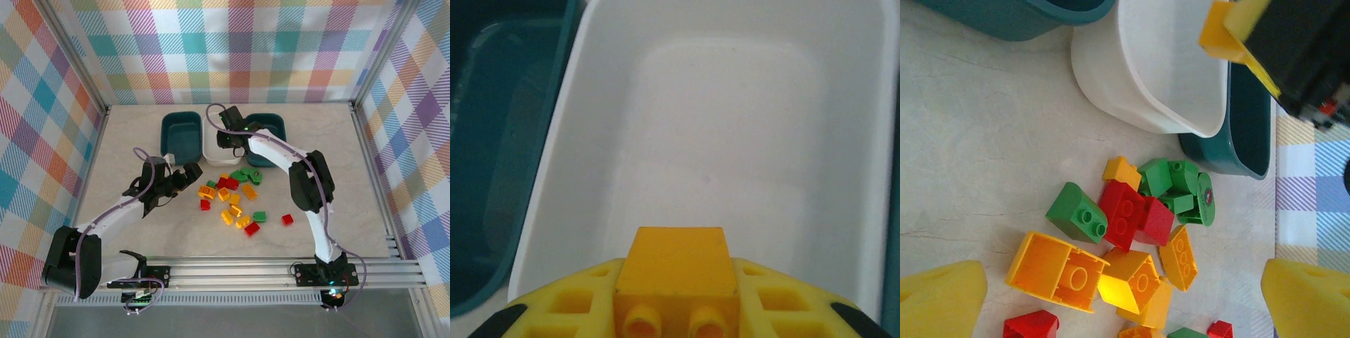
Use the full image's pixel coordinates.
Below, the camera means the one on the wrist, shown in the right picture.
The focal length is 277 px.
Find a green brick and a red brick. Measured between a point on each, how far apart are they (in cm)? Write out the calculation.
Green brick: at (1076, 211), depth ≈ 17.9 cm
Red brick: at (1129, 214), depth ≈ 22.6 cm
Offset across the image ≈ 3.7 cm
Depth offset = 22.6 - 17.9 = 4.7 cm
Straight-line distance = sqrt(offset across the image^2 + depth offset^2) = sqrt(3.7^2 + 4.7^2) = 6.0 cm
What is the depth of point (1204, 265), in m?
0.373
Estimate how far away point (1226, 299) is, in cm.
42.4
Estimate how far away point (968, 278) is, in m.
0.083
